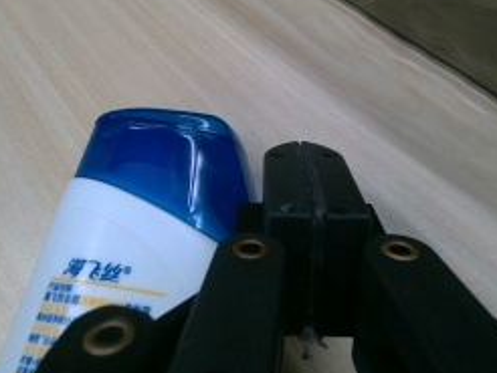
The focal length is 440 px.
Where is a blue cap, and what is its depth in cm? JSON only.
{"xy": [166, 154], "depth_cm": 10.4}
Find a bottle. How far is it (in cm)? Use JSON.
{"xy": [160, 188], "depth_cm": 10.0}
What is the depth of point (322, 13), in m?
0.168
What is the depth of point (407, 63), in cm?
15.2
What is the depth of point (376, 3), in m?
0.154
